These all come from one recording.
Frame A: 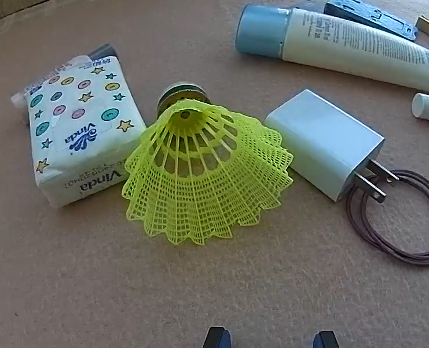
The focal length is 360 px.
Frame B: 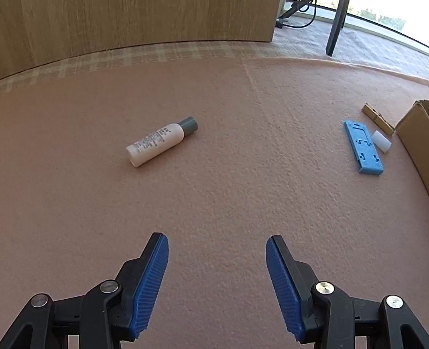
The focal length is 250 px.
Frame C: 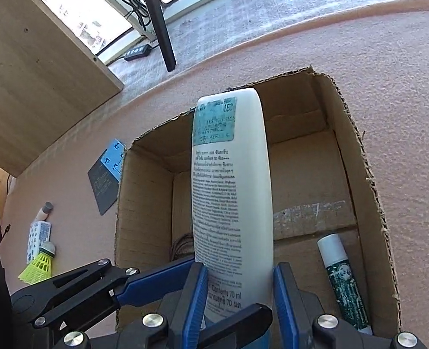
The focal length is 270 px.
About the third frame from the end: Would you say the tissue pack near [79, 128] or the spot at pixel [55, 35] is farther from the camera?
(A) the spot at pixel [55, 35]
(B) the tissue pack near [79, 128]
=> A
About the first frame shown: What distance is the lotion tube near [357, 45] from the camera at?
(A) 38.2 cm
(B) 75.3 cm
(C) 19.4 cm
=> C
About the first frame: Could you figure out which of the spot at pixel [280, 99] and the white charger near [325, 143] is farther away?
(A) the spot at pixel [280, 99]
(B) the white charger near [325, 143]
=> A
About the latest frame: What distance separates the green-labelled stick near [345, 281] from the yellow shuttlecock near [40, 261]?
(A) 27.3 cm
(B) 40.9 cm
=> B
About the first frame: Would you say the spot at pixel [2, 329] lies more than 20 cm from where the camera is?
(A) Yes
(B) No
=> B
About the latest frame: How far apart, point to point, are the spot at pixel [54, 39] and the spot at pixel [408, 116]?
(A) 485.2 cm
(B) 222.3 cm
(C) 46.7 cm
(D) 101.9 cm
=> C
